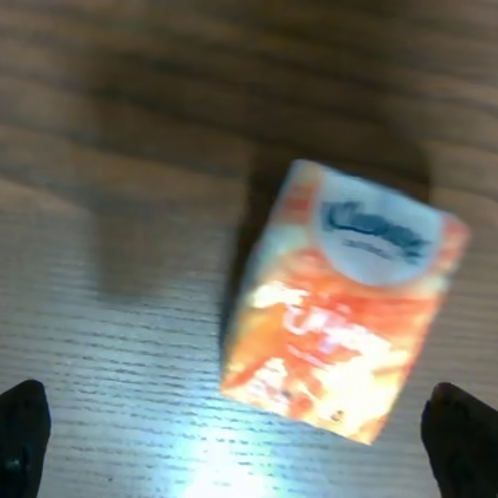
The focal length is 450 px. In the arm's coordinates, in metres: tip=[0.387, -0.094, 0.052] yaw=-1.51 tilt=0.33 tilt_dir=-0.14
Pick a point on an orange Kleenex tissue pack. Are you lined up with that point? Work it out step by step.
Orange Kleenex tissue pack: pixel (347, 299)
Spot straight below the gripper: (222, 349)
Offset right in the image ≈ 0.033 m
Offset up in the image ≈ 0.016 m
Image right, in the arm's axes = (cos(yaw), sin(yaw)) = (cos(-1.51), sin(-1.51)) = (0.061, -0.998)
Image up, in the arm's axes = (-sin(yaw), cos(yaw)) = (0.998, 0.061)
Move = offset right * image right + offset up * image up = 0.033 * (0.061, -0.998) + 0.016 * (0.998, 0.061) = (0.018, -0.032) m
Goal = tip + move = (0.387, -0.094) + (0.018, -0.032) = (0.405, -0.126) m
Distance to move = sqrt(0.018^2 + (-0.032)^2) = 0.037 m
Lined up (within 0.02 m)? 0.037 >= 0.02, so no
